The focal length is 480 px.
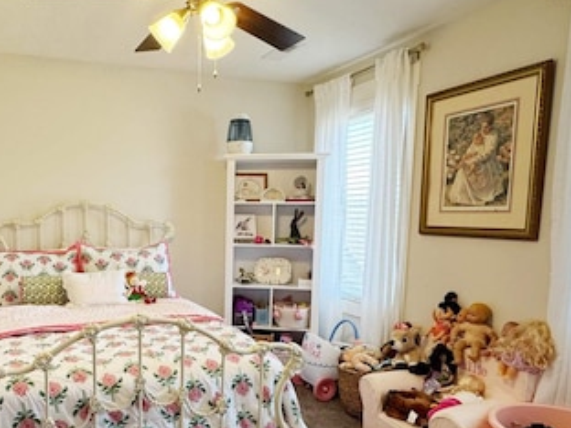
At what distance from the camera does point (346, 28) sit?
3.30 m

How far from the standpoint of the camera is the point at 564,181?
2.55 meters

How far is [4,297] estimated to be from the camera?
9.07 ft

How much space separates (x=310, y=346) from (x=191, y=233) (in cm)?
134

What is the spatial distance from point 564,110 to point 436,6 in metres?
0.94

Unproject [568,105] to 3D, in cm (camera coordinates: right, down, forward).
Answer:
(122, -46, 259)

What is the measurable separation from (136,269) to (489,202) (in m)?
2.21

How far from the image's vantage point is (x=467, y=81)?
125 inches

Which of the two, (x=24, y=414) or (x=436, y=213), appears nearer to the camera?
(x=24, y=414)

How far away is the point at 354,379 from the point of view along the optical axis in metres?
3.19

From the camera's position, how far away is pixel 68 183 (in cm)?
343

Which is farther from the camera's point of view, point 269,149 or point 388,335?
point 269,149

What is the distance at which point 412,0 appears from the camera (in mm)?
2976

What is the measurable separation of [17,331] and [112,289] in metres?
0.89

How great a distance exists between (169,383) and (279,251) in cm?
238

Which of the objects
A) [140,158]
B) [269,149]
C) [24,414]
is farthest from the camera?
[269,149]

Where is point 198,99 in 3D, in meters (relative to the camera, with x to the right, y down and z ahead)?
(-0.75, -0.93, 4.00)

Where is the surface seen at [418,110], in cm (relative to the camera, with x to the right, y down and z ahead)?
(79, -63, 345)

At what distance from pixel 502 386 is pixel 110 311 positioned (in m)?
2.17

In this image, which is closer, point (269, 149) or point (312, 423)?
point (312, 423)

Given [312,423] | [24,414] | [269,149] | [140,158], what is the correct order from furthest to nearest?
[269,149], [140,158], [312,423], [24,414]

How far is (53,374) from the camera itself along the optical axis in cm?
161

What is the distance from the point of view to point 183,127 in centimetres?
393
